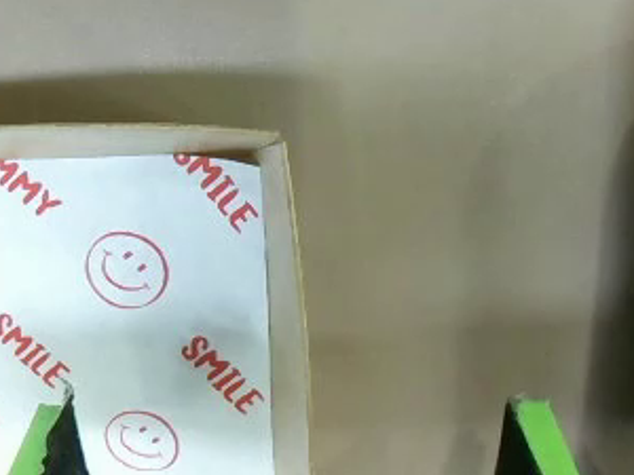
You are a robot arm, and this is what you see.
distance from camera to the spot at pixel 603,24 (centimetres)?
14.3 centimetres
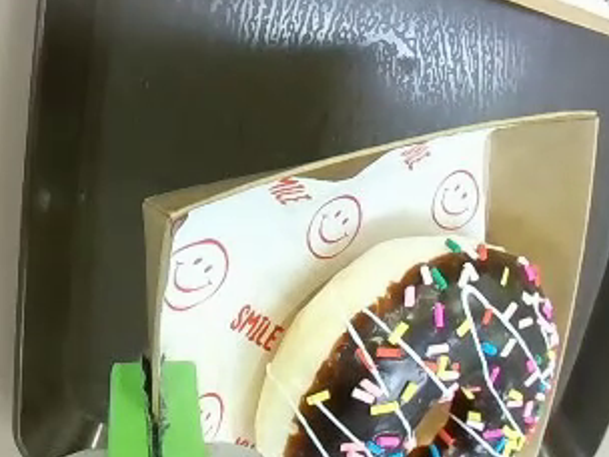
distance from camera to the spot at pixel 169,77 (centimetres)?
27.0 centimetres
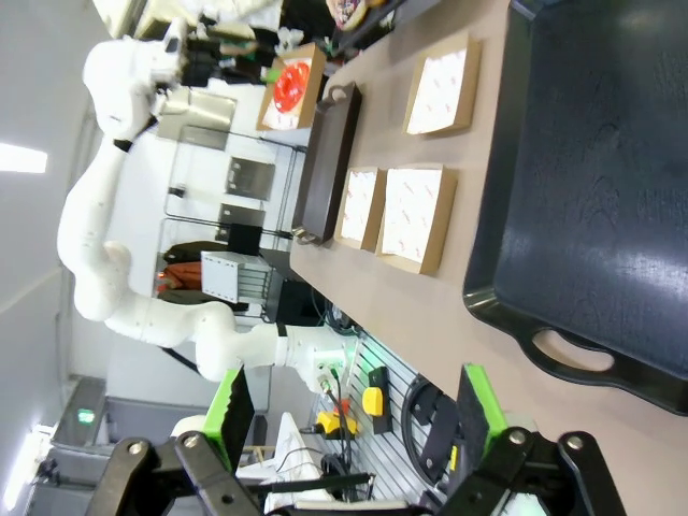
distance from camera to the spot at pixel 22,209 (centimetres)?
222.6 centimetres
